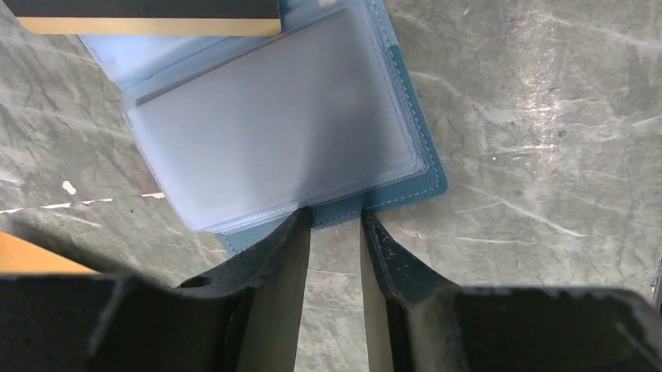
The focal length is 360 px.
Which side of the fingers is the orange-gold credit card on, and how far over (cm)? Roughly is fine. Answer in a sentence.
Laterally, the orange-gold credit card lies away from the gripper tips by 8 centimeters to the left.
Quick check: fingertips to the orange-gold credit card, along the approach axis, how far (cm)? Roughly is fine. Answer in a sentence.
Ignoring sideways offset, the orange-gold credit card is ahead of the fingertips along the gripper's axis by 3 centimeters.
